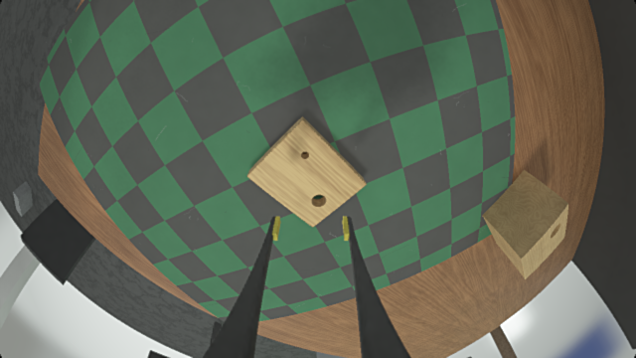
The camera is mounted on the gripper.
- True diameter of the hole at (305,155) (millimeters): 6 millimetres
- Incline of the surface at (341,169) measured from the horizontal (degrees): 1 deg
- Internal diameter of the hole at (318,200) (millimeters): 12 millimetres
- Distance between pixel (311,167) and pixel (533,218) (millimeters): 239 millimetres
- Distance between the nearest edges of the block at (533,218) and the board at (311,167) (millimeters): 172 millimetres
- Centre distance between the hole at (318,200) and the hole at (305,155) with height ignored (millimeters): 39 millimetres
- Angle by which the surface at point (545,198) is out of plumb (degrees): 0 deg
